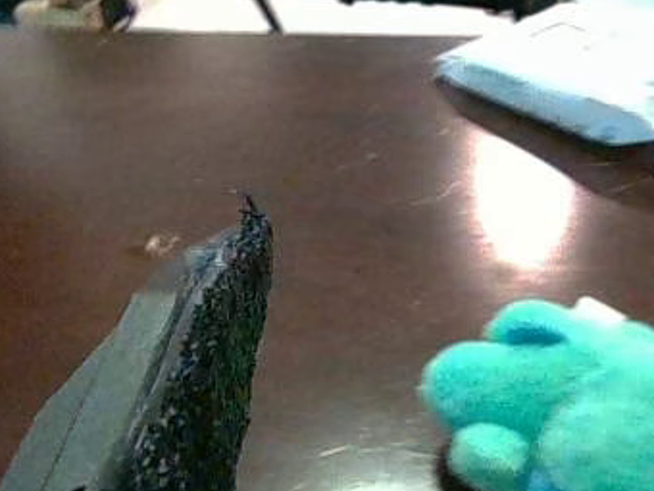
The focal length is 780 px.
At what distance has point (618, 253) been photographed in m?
0.302

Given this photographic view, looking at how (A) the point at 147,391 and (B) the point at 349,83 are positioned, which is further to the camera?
(B) the point at 349,83

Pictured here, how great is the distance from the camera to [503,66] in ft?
1.319

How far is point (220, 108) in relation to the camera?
46.2cm

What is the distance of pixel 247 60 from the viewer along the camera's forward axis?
520 millimetres

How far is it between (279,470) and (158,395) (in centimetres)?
17.2

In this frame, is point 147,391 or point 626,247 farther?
point 626,247

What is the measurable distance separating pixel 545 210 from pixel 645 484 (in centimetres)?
17.4

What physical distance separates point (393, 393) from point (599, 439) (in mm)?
87

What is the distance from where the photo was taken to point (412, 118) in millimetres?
421

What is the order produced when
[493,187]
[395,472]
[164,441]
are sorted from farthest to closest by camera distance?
1. [493,187]
2. [395,472]
3. [164,441]

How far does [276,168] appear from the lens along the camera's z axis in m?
0.395

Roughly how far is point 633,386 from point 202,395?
14.0 cm

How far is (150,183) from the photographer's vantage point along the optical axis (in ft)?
1.305

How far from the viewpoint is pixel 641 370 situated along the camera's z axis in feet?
0.646

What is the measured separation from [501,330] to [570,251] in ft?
0.297

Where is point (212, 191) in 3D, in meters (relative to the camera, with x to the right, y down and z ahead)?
(-0.054, -0.026, 0.383)

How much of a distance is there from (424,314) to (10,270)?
180mm

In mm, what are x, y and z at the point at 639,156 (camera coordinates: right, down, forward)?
(150, -41, 357)

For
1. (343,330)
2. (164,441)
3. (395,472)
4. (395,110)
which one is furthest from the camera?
(395,110)

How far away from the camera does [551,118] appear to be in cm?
38.1

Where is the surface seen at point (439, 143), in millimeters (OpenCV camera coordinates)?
(58, -52, 395)
